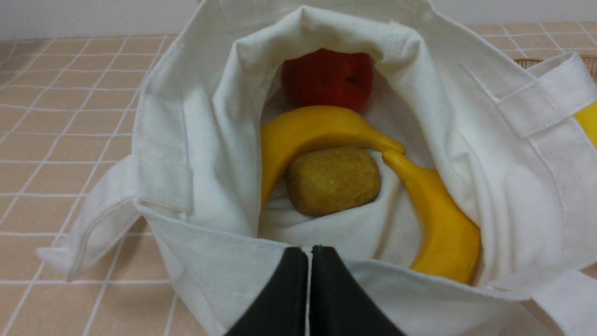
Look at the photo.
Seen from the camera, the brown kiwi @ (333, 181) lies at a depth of 29.1 centimeters.
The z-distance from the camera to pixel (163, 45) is 59.5 centimeters.
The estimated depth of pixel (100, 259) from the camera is 32.1 centimeters.
